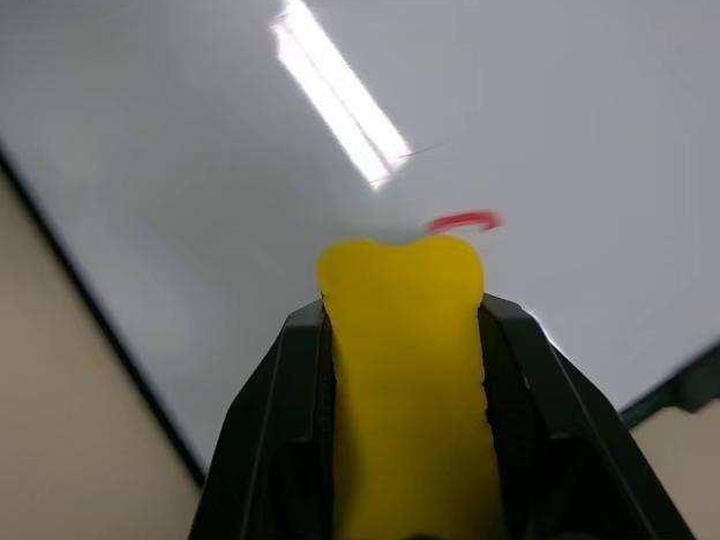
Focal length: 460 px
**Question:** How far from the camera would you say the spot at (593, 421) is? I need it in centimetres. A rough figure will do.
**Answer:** roughly 6 cm

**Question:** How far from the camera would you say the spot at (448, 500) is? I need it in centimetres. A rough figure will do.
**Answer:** roughly 7 cm

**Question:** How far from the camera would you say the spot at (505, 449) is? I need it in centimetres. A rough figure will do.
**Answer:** roughly 7 cm

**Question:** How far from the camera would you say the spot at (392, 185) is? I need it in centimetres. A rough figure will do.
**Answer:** roughly 12 cm

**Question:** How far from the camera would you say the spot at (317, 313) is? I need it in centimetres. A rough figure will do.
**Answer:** roughly 8 cm

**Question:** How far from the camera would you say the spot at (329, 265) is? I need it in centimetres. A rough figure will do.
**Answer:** roughly 9 cm

